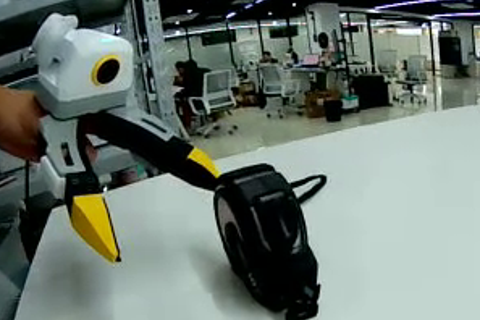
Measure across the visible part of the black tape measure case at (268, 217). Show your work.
Physical size ≈ 9.1 cm
Edges: (263, 304), (271, 167)
Size in pixels = sqrt((271 - 263)^2 + (304 - 167)^2) = 137 px
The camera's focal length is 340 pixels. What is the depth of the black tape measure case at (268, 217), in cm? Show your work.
Distance from the camera = focal length * physical size / size in pixels = 340 * 9.1 / 137 = 22.6 cm
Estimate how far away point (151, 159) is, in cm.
28.9
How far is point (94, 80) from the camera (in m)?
0.235
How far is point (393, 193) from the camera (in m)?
0.369
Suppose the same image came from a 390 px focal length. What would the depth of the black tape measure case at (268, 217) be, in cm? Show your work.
Distance from the camera = focal length * physical size / size in pixels = 390 * 9.1 / 137 = 25.9 cm
